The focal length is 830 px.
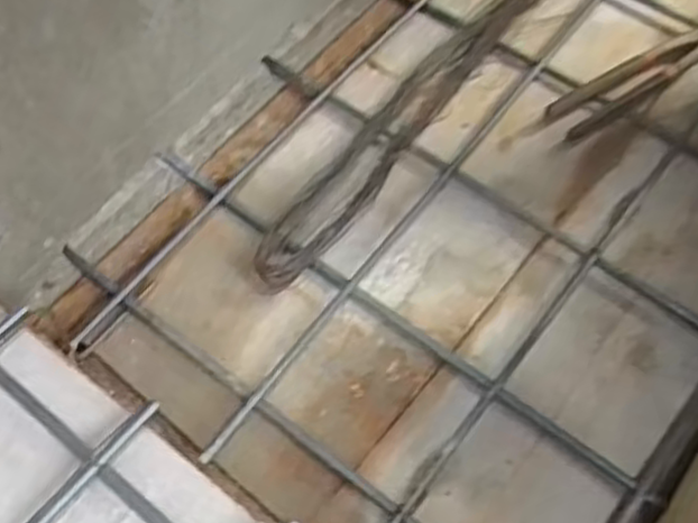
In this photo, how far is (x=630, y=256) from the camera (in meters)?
0.717

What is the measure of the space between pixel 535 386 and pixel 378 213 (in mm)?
213

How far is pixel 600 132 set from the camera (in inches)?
31.15

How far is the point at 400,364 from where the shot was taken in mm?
674

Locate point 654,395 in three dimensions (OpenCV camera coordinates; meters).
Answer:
(0.243, 0.107, 0.662)

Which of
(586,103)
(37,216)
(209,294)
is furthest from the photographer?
(586,103)

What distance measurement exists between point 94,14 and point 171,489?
32.3 cm

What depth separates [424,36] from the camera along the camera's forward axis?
0.848 m

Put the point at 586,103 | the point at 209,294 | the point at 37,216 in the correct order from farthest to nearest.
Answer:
1. the point at 586,103
2. the point at 209,294
3. the point at 37,216

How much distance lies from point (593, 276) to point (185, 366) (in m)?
0.348

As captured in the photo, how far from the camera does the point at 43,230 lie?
0.642 meters

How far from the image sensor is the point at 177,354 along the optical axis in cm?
66.9

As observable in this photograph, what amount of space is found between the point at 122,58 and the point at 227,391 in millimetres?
264

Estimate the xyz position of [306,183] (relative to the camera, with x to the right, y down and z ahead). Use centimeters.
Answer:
(-3.9, -7.1, 76.0)

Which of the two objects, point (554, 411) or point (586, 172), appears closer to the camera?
point (554, 411)

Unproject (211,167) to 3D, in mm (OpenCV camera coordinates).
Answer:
(-130, -88, 778)

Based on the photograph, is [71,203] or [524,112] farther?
[524,112]

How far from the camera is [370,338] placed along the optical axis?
68.4cm

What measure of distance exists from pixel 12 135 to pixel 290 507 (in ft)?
1.105

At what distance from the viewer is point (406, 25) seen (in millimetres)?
855

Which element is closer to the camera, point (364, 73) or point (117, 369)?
point (117, 369)

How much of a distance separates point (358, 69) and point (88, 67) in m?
0.312

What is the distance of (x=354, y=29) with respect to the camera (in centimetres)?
86.8
